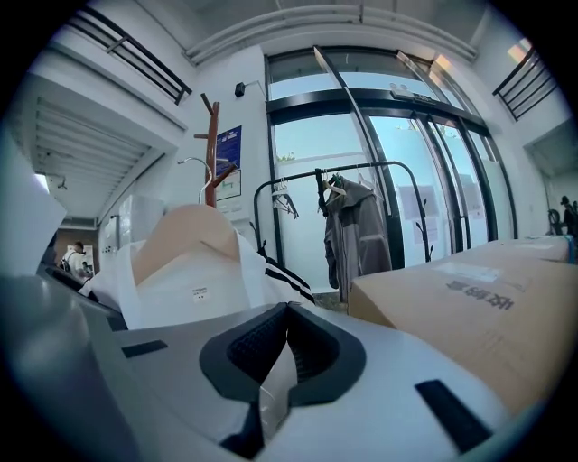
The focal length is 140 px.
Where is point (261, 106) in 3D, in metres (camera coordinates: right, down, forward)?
(-0.293, -1.318, 1.109)

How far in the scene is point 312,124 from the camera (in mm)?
1251

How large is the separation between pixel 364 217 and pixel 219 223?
0.557 meters

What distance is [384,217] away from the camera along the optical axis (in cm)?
101.4

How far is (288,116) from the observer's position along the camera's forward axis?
1.269m

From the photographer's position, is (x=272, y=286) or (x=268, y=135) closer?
(x=272, y=286)

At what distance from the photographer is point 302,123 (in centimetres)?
127.4

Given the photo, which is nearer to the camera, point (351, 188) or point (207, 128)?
point (351, 188)

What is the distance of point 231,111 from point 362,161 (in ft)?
4.491

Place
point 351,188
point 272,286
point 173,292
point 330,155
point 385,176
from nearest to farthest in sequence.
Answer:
point 173,292 < point 272,286 < point 351,188 < point 385,176 < point 330,155

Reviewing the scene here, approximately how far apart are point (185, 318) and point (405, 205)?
59.38 inches

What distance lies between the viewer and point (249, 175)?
918 millimetres

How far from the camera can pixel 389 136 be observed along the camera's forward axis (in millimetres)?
1048

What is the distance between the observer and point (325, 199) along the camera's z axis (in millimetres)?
814

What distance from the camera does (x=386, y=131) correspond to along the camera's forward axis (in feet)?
3.468

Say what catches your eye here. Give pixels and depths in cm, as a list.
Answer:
- garment (194, 271): 13.3 cm

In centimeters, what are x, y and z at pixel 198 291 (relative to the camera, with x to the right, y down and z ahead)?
(-10.5, 6.8, 13.3)

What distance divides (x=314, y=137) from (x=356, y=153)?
1.496 feet
